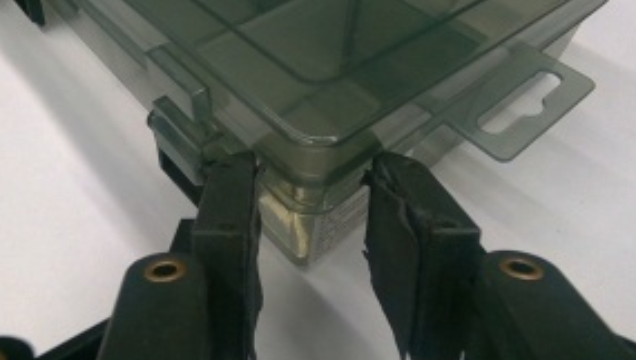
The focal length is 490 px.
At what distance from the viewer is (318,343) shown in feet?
0.405

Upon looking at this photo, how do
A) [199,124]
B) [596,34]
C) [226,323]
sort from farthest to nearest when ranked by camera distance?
[596,34]
[199,124]
[226,323]

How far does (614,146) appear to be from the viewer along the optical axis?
0.566 ft

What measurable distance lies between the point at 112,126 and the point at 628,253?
0.163m

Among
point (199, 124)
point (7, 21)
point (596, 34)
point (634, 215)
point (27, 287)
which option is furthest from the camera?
point (596, 34)

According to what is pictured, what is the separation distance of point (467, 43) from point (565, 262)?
2.99 inches

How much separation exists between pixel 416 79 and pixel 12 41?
0.551ft

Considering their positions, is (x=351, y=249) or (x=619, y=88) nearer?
(x=351, y=249)

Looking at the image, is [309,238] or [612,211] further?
[612,211]

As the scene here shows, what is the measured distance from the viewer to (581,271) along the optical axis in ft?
0.468

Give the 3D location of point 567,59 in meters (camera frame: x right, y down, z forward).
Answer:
(0.098, -0.048, 0.198)

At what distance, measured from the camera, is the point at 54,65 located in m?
0.173

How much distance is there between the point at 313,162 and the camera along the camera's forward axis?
0.084m

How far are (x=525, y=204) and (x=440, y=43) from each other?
74mm

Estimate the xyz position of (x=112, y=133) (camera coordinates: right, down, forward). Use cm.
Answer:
(-6.9, -1.6, 15.7)

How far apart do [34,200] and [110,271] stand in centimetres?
3.6

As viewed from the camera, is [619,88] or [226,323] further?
[619,88]

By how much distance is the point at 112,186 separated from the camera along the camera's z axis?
14.4 centimetres

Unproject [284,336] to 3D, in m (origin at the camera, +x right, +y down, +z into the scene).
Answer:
(-0.009, 0.039, 0.124)

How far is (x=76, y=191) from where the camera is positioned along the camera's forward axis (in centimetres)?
14.2

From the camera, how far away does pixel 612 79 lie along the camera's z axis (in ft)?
0.635

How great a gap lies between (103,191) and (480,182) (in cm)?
11.8

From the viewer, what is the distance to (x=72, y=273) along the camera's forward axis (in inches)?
5.00
